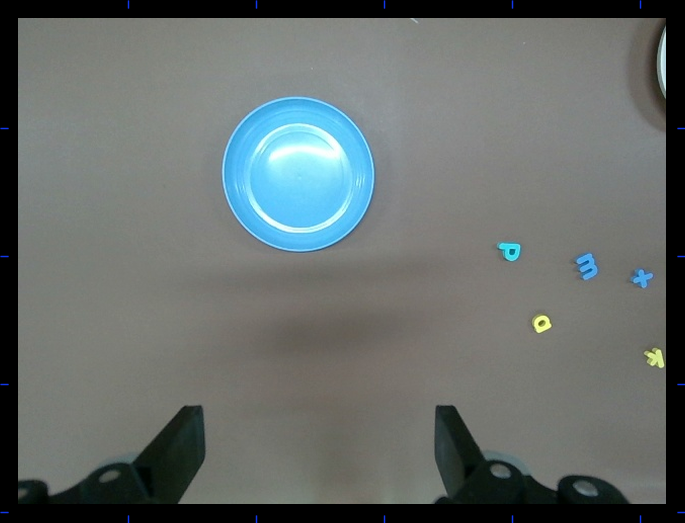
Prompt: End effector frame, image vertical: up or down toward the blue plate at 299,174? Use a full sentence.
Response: To point straight at the blue plate at 299,174, the robot's hand shifts in its camera picture up.

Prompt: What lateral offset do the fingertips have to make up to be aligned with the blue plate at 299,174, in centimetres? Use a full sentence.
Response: The left-right offset of the blue plate at 299,174 with respect to the end effector is 5.3 cm left.

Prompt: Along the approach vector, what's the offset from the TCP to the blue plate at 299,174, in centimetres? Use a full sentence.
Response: The remaining forward travel before the fingers are even with the blue plate at 299,174 is 38.1 cm.

